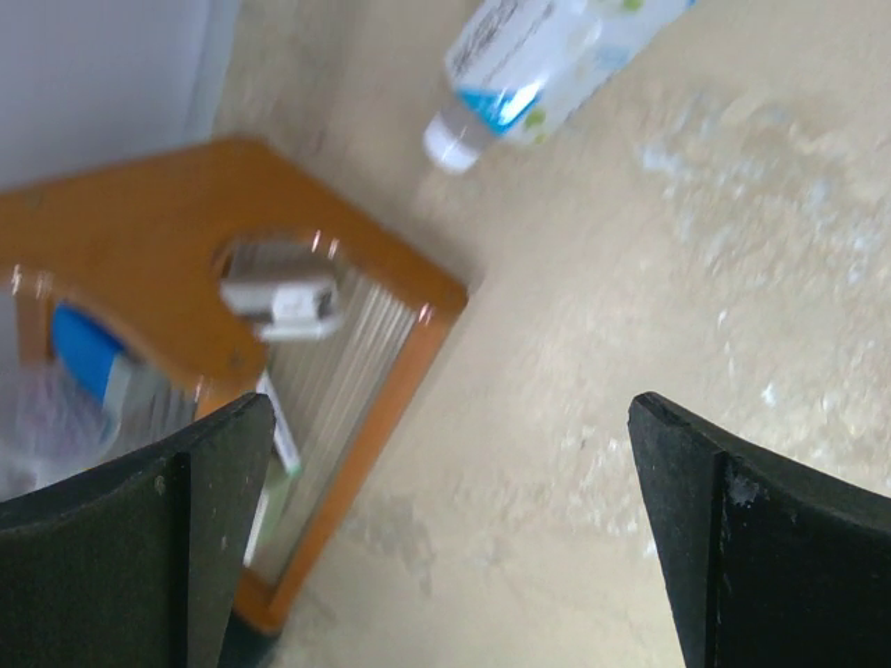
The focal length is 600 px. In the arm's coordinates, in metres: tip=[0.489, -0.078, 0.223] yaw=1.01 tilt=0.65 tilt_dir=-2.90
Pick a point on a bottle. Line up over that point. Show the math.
Bottle: at (538, 49)
Spot straight below the gripper: (644, 218)
Gap right in the picture: about -0.036 m
Gap up in the picture: about 0.080 m
Picture right, in the arm's axes = (cos(yaw), sin(yaw)) = (cos(1.01), sin(1.01)) = (0.532, 0.847)
Picture up, in the arm's axes = (-sin(yaw), cos(yaw)) = (-0.847, 0.532)
Move = gap right * picture right + gap up * picture up = -0.036 * (0.532, 0.847) + 0.080 * (-0.847, 0.532) = (-0.087, 0.012) m
Goal = tip + move = (0.489, -0.078) + (-0.087, 0.012) = (0.402, -0.066) m
Length of the move = sqrt((-0.087)^2 + 0.012^2) = 0.088 m
Lined up to begin with (within 0.02 m)? 0.088 >= 0.02, so no
